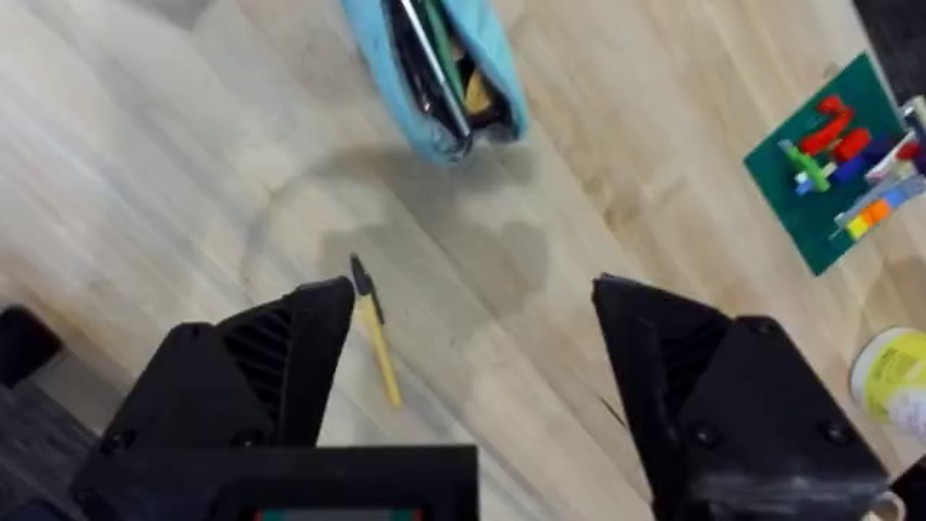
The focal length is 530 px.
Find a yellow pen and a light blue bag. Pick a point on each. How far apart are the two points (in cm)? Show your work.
Yellow pen: at (371, 311), depth ≈ 45.3 cm
Light blue bag: at (442, 146), depth ≈ 39.3 cm
Offset across the image ≈ 14.4 cm
Depth offset = 45.3 − 39.3 = 6.0 cm
Total distance = √(offset across the image² + depth offset²) = √(14.4² + 6.0²) = 15.6 cm
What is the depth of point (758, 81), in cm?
49.2
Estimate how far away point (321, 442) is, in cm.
47.7
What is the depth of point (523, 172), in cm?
46.3
